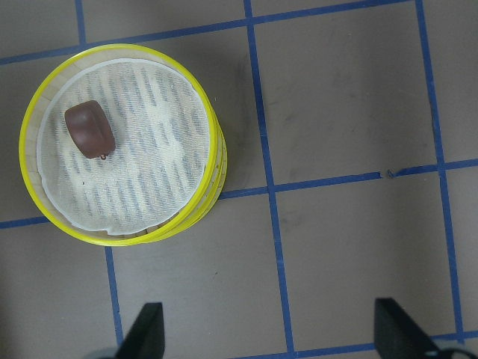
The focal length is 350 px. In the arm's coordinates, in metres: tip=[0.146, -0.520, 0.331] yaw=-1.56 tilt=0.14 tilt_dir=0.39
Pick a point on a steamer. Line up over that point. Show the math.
Steamer: at (142, 171)
Spot straight below the gripper: (262, 229)
Offset right in the picture ≈ -0.140 m
Offset up in the picture ≈ 0.080 m
Picture right, in the arm's axes = (cos(yaw), sin(yaw)) = (cos(-1.56), sin(-1.56)) = (0.011, -1.000)
Picture up, in the arm's axes = (-sin(yaw), cos(yaw)) = (1.000, 0.011)
Move = offset right · picture right + offset up · picture up = -0.140 · (0.011, -1.000) + 0.080 · (1.000, 0.011) = (0.078, 0.141) m
Target = tip + move = (0.146, -0.520) + (0.078, 0.141) = (0.224, -0.379) m
Length of the move = √(0.078² + 0.141²) = 0.161 m
Lined up before the move (within 0.02 m)? 0.161 ≥ 0.02, so no
